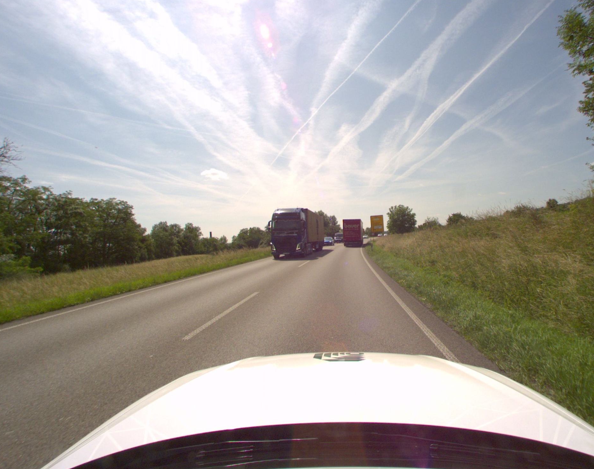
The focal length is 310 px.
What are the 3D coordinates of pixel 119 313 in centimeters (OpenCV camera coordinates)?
(-371, 167, 712)

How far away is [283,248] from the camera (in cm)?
2439

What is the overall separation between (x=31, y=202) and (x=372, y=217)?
5530cm

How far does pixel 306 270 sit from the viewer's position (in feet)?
47.8

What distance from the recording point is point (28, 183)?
53.6m

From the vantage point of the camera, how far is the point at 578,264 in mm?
5343

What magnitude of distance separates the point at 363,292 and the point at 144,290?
7145 mm

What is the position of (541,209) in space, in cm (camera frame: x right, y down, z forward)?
(905, -91, 1035)

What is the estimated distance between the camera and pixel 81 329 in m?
5.90

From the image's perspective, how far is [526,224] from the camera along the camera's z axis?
9.97m

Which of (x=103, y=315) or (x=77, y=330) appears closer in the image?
(x=77, y=330)

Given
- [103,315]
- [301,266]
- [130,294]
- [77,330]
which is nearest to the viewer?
[77,330]

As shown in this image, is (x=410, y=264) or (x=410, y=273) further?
(x=410, y=264)

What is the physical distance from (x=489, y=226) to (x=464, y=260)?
4.49m

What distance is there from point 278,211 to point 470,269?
59.1 ft

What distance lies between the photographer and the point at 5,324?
22.1ft

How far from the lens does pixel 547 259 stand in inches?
250

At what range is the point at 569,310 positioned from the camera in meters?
4.58

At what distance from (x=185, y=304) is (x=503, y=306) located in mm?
7248

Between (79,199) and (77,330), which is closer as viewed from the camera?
(77,330)

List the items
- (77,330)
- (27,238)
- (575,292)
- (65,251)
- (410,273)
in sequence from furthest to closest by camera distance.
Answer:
1. (65,251)
2. (27,238)
3. (410,273)
4. (77,330)
5. (575,292)

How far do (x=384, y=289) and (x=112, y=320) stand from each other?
6.39m

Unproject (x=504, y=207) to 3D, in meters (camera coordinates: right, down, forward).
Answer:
(8.88, -1.15, 12.14)
